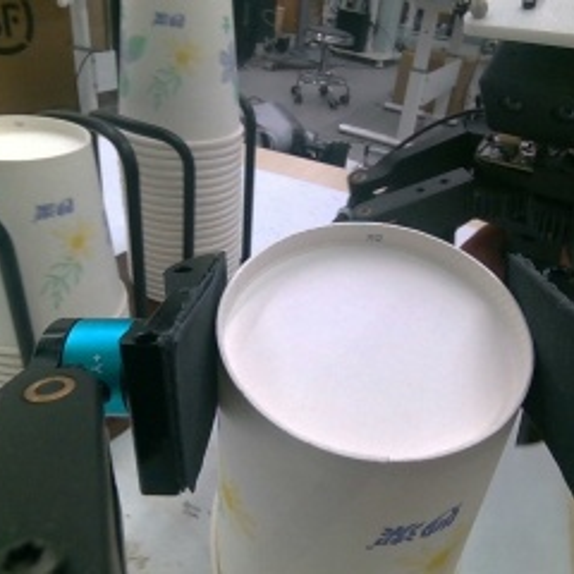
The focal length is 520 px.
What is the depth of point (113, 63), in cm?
206.8
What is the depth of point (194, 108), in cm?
26.9
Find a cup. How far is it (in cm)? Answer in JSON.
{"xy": [371, 405], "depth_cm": 7.7}
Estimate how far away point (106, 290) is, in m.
0.232
